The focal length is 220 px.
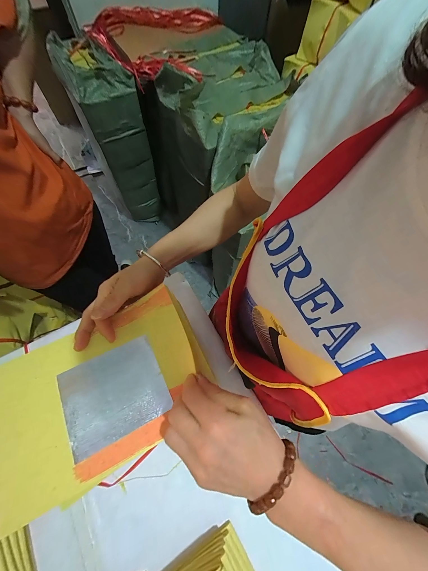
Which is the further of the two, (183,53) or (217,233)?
(183,53)

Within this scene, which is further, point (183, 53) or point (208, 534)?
point (183, 53)

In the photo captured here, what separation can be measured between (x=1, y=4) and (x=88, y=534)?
91.1cm

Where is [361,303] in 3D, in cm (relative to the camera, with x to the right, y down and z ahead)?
(10.3, 1.2, 15.0)

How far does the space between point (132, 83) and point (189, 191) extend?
1.902 ft

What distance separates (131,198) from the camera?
1.457 m

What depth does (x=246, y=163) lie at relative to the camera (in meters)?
0.768

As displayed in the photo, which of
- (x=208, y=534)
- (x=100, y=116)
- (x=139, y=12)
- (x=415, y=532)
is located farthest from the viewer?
(x=139, y=12)

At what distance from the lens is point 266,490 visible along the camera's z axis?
0.170 metres

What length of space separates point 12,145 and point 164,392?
1.964 feet

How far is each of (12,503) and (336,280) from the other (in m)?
0.349

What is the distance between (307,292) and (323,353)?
0.047 metres

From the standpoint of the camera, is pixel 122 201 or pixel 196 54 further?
pixel 122 201

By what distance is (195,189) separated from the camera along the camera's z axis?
1425 millimetres

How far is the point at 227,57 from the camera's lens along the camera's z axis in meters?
1.056

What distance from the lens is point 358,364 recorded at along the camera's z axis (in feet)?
0.488

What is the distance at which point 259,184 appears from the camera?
0.266m

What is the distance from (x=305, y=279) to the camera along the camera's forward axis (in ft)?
0.549

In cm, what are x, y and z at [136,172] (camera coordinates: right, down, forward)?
(-46.1, -67.8, 129.2)

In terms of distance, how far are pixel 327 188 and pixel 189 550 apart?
48.7cm

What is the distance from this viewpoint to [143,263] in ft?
0.956

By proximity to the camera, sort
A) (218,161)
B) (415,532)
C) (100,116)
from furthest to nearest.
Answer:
1. (100,116)
2. (218,161)
3. (415,532)

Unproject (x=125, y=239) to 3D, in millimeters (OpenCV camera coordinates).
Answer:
(-672, -348, 1638)
